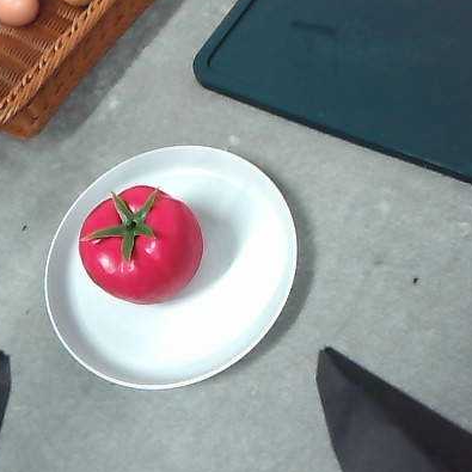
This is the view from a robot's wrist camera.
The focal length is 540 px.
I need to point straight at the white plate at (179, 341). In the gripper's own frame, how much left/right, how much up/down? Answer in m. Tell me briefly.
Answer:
You'd move 0.010 meters right and 0.124 meters down.
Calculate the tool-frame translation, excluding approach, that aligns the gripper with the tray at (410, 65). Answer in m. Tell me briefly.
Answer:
It's 0.181 meters right and 0.046 meters up.
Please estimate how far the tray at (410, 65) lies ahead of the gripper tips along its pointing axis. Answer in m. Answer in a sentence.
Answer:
The forward distance from the fingertips along the tool axis to the tray at (410, 65) is 0.312 meters.
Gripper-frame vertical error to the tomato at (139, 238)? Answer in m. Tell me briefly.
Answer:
Shift 0.048 meters down.
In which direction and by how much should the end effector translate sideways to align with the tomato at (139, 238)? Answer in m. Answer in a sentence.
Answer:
The lateral offset of the tomato at (139, 238) from the gripper fingertips is 0.016 meters left.
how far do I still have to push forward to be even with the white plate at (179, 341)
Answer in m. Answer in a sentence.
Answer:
The white plate at (179, 341) lies ahead of the gripper tips, along the gripper axis, by 0.208 meters.
